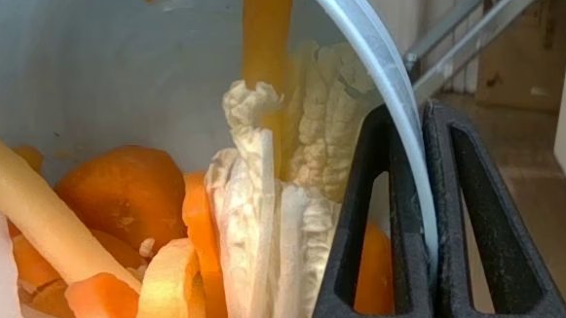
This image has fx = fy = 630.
camera-nearest of the spot at (12,79) and the spot at (537,51) ... spot at (12,79)
greater camera distance (the spot at (502,59), the spot at (97,46)) ... spot at (502,59)
distance from camera to the spot at (206,87) (mm) ... 187
